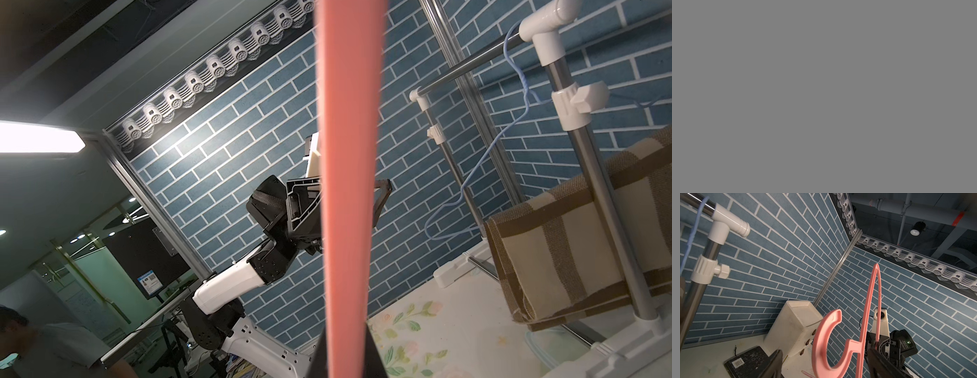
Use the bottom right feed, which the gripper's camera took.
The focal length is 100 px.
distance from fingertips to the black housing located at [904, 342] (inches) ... 13.2
